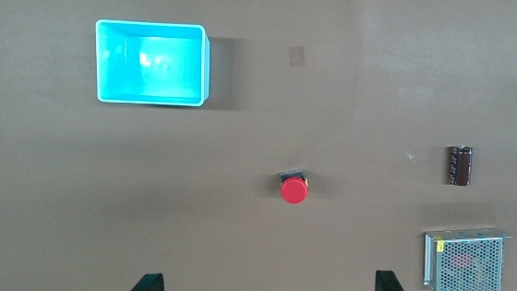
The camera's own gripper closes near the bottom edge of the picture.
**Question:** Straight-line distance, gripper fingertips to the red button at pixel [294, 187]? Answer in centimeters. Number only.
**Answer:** 34.6

